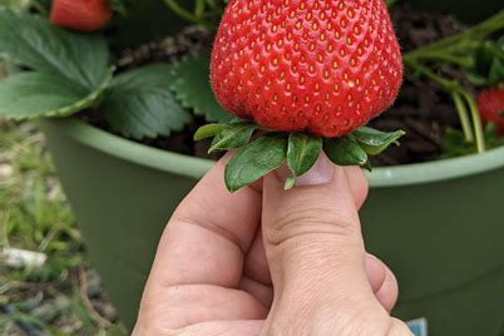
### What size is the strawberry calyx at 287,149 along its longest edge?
about 5.7 cm

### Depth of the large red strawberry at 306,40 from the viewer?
about 39.6 cm

